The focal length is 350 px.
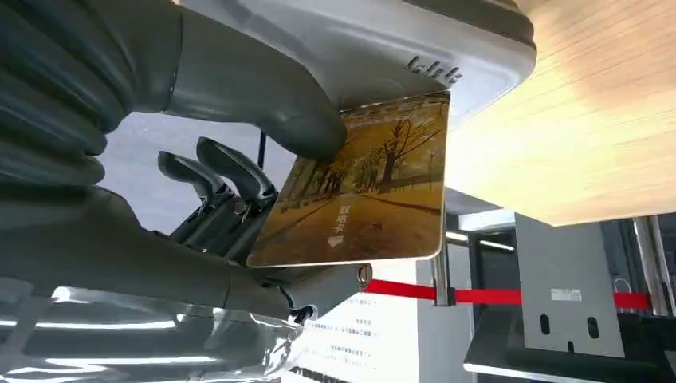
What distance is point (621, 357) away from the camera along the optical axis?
0.808m

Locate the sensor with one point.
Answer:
(383, 40)

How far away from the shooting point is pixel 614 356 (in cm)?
81.5

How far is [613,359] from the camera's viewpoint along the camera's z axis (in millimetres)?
820

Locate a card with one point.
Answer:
(359,187)
